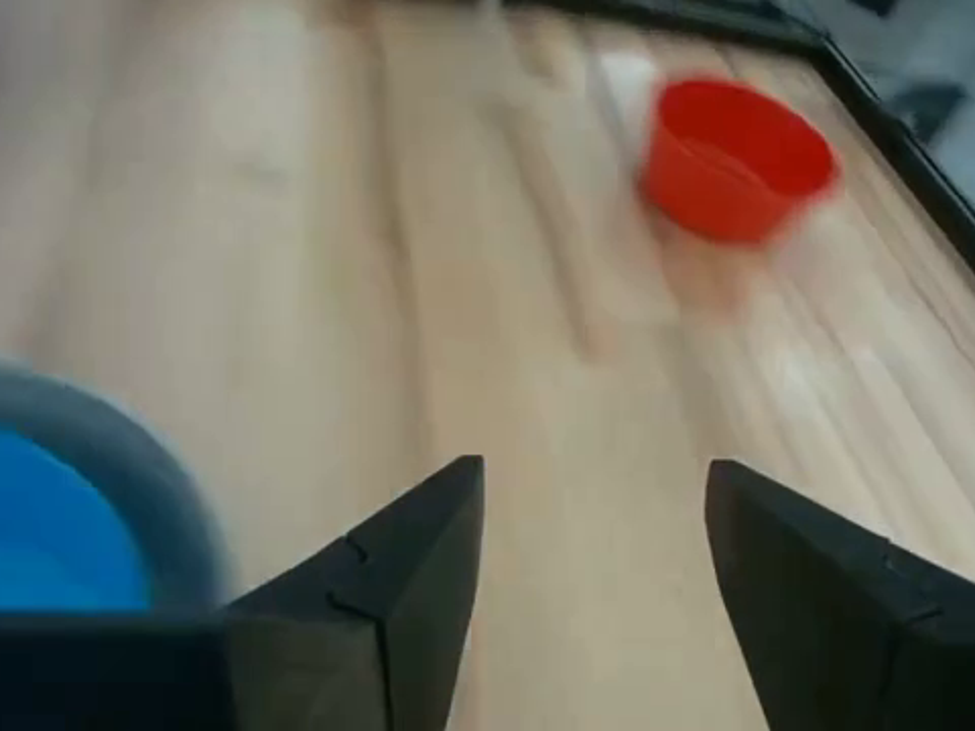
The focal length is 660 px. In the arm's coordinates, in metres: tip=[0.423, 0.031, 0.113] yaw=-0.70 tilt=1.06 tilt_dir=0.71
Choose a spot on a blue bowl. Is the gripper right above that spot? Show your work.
Blue bowl: pixel (17, 541)
Going straight down, the gripper lands at: (469, 680)
Error right in the picture ≈ -0.124 m
Error up in the picture ≈ 0.016 m
Picture right, in the arm's axes = (cos(yaw), sin(yaw)) = (cos(-0.70), sin(-0.70)) = (0.765, -0.644)
Picture up, in the arm's axes = (-sin(yaw), cos(yaw)) = (0.644, 0.765)
Move = error right × picture right + error up × picture up = -0.124 × (0.765, -0.644) + 0.016 × (0.644, 0.765) = (-0.085, 0.092) m
New position = tip + move = (0.423, 0.031) + (-0.085, 0.092) = (0.338, 0.123) m
Distance to move = √((-0.085)² + 0.092²) = 0.125 m
Lined up (within 0.02 m)? 0.125 ≥ 0.02, so no
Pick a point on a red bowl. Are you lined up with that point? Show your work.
Red bowl: pixel (722, 124)
Going straight down, the gripper lands at: (469, 680)
Error right in the picture ≈ 0.132 m
Error up in the picture ≈ 0.329 m
Picture right, in the arm's axes = (cos(yaw), sin(yaw)) = (cos(-0.70), sin(-0.70)) = (0.765, -0.644)
Picture up, in the arm's axes = (-sin(yaw), cos(yaw)) = (0.644, 0.765)
Move = error right × picture right + error up × picture up = 0.132 × (0.765, -0.644) + 0.329 × (0.644, 0.765) = (0.313, 0.167) m
New position = tip + move = (0.423, 0.031) + (0.313, 0.167) = (0.736, 0.198) m
Distance to move = √(0.313² + 0.167²) = 0.355 m
Lined up (within 0.02 m)? 0.355 ≥ 0.02, so no
